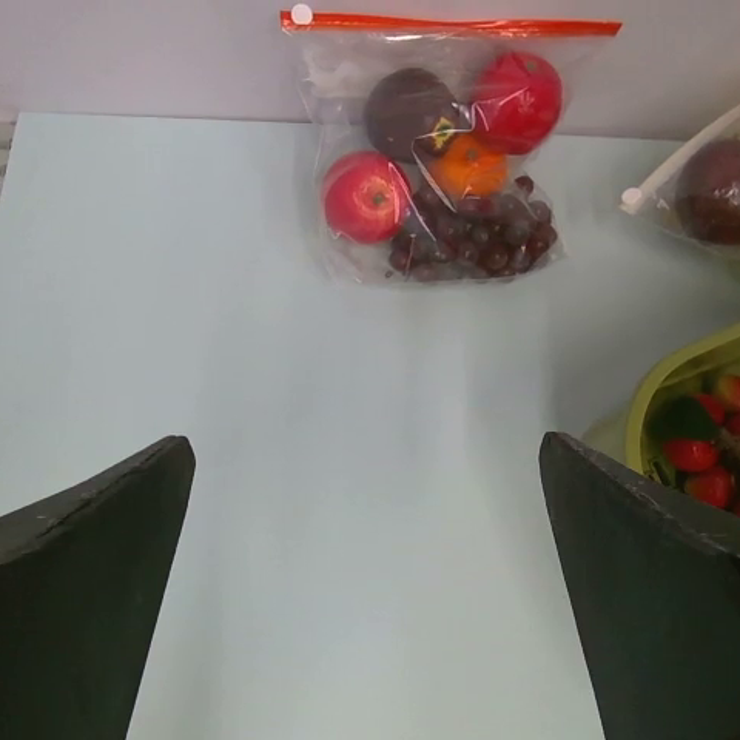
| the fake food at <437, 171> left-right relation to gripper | Right. |
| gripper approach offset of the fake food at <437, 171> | 36.4 cm. |
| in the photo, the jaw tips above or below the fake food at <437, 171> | Below. |
